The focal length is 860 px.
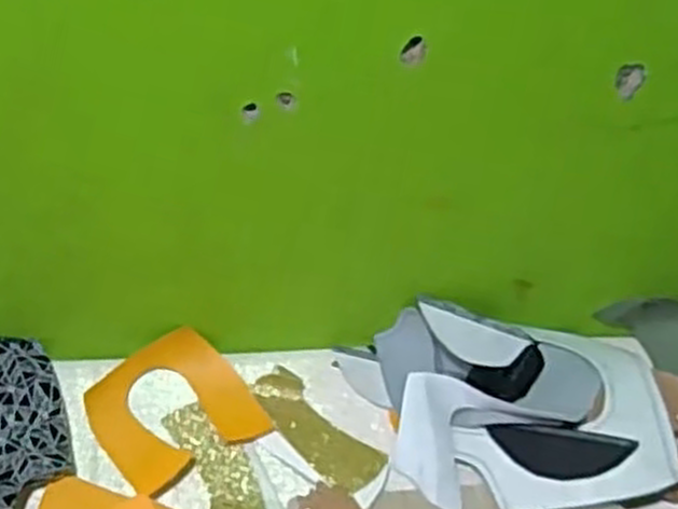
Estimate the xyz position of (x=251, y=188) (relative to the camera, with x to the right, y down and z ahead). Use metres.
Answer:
(-0.070, -0.051, 0.668)

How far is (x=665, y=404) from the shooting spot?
0.758 meters

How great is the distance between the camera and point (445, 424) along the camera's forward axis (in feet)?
2.441

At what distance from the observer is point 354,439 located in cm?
72.7

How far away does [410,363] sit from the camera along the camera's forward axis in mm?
778

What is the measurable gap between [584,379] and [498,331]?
72mm

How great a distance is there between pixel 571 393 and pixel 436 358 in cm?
10.3

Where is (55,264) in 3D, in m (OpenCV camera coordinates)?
(-0.231, 0.009, 0.673)

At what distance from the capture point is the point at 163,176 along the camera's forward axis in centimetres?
62.4

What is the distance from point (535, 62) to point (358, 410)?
32.2 cm

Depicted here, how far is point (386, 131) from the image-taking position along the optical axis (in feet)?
2.127

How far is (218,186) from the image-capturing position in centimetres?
65.1

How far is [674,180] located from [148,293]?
0.417 m

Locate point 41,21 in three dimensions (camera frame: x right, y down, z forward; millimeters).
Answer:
(-191, -151, 524)

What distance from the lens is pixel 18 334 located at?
73.5 cm

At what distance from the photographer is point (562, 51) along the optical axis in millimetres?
623
